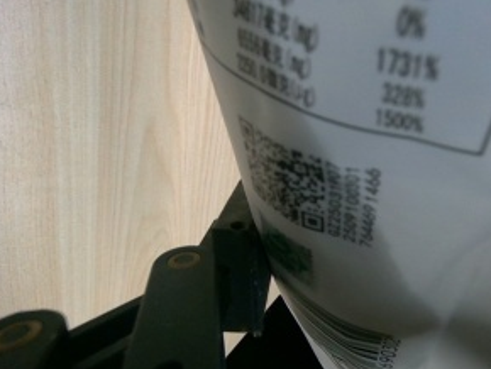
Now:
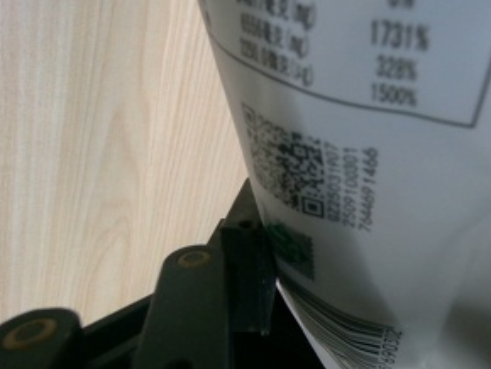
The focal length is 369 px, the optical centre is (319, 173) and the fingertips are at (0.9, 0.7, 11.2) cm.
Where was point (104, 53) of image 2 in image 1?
[131, 70]
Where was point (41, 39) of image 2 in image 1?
[71, 63]
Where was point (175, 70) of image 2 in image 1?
[201, 80]
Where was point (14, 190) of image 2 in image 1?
[58, 210]
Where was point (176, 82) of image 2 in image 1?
[203, 92]
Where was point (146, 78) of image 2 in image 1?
[173, 91]
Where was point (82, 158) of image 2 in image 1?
[119, 175]
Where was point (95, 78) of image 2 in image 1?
[125, 96]
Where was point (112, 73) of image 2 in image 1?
[141, 89]
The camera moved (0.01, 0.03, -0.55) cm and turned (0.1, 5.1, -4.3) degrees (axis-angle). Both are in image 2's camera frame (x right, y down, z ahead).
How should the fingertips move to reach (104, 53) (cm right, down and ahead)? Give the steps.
In image 1: (131, 70)
Lens distortion: small
Without the rotation = (131, 70) rotated by (-0.1, -5.1, 4.3) degrees = (97, 50)
Disparity in x = 97 - 104 = -7 px, too small to triangulate
Estimated depth ≈ 18.0 cm
Right of the camera = (x - centre x) * depth / focal length = (104 - 319) * 18.0 / 369 = -10.5 cm
Down from the camera = (y - centre y) * depth / focal length = (53 - 173) * 18.0 / 369 = -5.9 cm
Offset = (right, down, depth) - fingertips = (-10.5, -5.9, 18.0) - (0.9, 0.7, 11.2) = (-11.4, -6.6, 6.8) cm
Would closing now pinch that exact spot? no
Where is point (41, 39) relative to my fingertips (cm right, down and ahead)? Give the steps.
In image 1: (71, 63)
Lens distortion: small
Without the rotation = (71, 63) rotated by (-0.1, -5.1, 4.3) degrees = (30, 36)
Disparity in x = 30 - 41 = -11 px
Pixels from centre = 30 - 319 = -289 px
Depth = (focal length * move right - pixels from centre * move ahead) / disparity = (369 * 0.01 - (-289) * (-0.55)) / (-11) = (3.69 - 158.95) / (-11) = -155.26 / (-11) = 14.1 cm
Right of the camera = (x - centre x) * depth / focal length = (41 - 319) * 14.1 / 369 = -10.6 cm
Down from the camera = (y - centre y) * depth / focal length = (39 - 173) * 14.1 / 369 = -5.1 cm
Offset = (right, down, depth) - fingertips = (-10.6, -5.1, 14.1) - (0.9, 0.7, 11.2) = (-11.5, -5.8, 2.9) cm
Would closing now pinch that exact spot? no
